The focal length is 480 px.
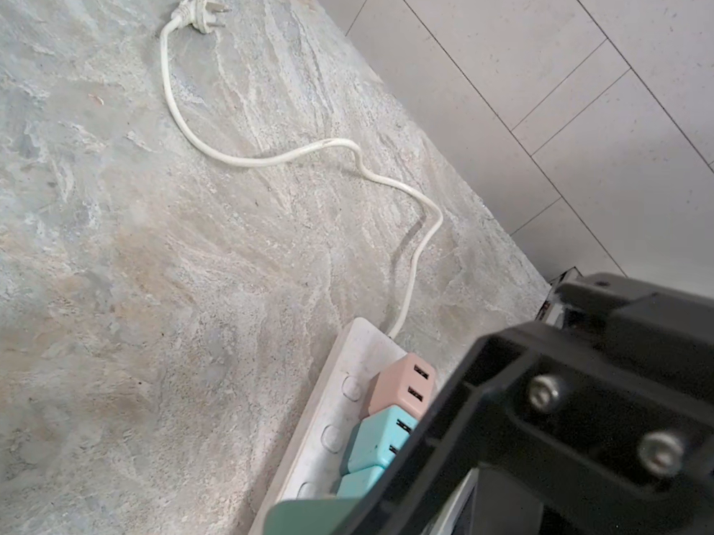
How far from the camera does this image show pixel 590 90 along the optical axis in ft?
1.967

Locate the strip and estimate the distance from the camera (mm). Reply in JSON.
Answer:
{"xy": [345, 380], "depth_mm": 345}

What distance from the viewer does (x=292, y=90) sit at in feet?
1.720

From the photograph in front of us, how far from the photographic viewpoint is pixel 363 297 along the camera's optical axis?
0.440 m

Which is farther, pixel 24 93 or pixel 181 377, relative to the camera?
pixel 24 93

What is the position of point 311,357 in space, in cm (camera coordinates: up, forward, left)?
(-6.9, 37.5, 3.8)

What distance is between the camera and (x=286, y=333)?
0.373 meters

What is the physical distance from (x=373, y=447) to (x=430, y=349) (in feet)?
0.602

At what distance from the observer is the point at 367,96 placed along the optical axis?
596mm

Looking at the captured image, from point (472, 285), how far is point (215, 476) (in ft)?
1.138

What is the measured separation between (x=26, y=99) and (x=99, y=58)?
7.7 cm

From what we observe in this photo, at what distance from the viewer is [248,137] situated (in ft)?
1.493

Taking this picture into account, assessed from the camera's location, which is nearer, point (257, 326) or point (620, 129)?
point (257, 326)

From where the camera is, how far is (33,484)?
23.0cm

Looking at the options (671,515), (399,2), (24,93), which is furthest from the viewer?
(399,2)

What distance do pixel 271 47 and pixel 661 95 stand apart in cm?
40.4

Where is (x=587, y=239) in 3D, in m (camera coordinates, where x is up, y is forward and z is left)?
(0.026, 0.659, -0.284)

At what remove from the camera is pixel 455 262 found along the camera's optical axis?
0.545 metres
